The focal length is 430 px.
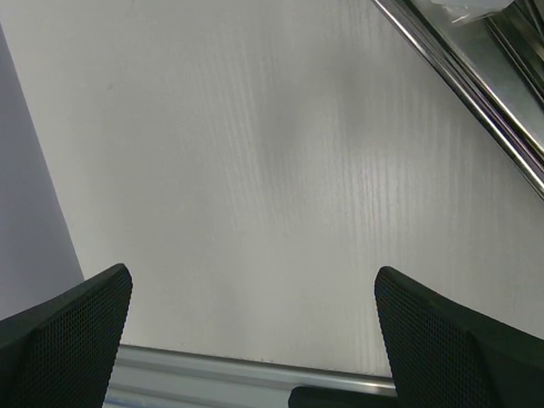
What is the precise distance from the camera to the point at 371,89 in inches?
8.63

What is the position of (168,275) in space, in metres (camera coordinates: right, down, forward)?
(-0.075, 0.052, 0.309)

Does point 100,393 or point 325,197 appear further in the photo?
point 325,197

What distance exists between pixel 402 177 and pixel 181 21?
147 millimetres

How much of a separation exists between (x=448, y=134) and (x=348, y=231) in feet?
0.245

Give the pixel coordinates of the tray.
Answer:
(481,112)

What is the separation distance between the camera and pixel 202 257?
29.3 centimetres

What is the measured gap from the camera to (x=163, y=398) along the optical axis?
0.360 meters

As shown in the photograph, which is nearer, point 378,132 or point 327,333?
point 378,132

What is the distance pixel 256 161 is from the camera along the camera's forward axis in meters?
0.254

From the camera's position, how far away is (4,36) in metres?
0.278

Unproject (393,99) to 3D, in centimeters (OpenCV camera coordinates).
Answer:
(6.0, -5.2, 21.8)

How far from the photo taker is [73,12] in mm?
256

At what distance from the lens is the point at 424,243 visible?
9.45 inches

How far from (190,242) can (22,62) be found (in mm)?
164

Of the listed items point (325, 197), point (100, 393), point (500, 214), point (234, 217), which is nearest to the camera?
point (100, 393)

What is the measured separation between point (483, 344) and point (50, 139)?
0.985 ft

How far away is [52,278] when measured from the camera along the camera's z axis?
35.7 centimetres
